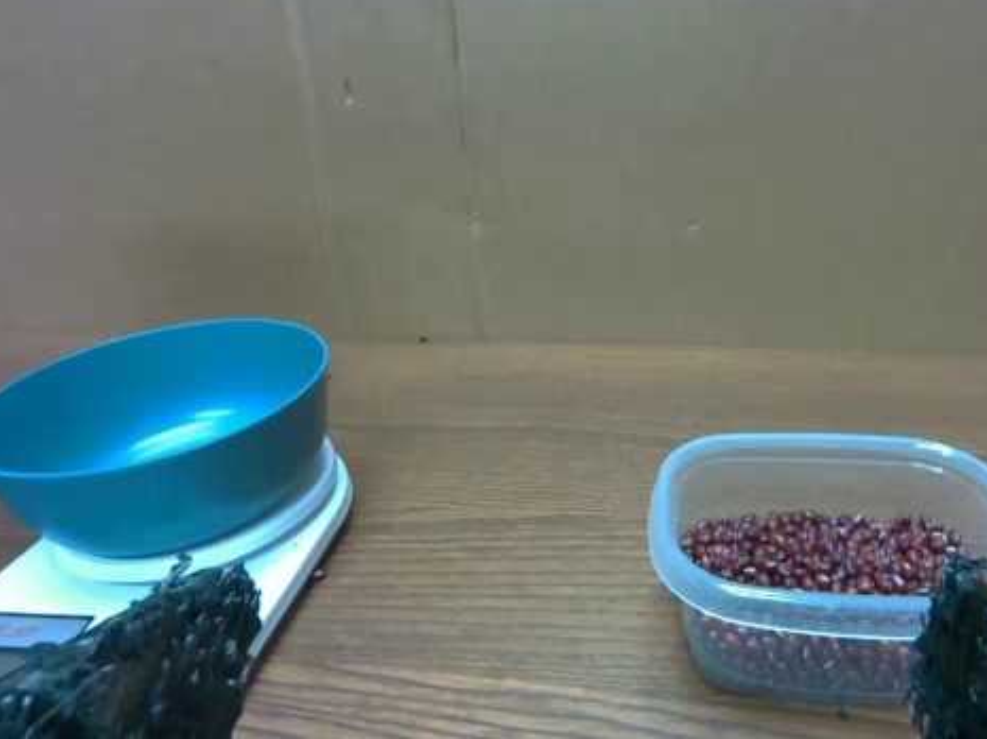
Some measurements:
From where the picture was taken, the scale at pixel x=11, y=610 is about 32.3 cm away.
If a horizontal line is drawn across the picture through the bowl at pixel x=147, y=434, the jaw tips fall below it.
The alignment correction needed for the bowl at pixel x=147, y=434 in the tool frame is 27.2 cm left and 14.3 cm down.
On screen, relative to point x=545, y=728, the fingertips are higher.
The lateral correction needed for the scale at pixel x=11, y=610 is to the left.
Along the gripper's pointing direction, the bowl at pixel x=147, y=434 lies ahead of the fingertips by 28.0 cm.
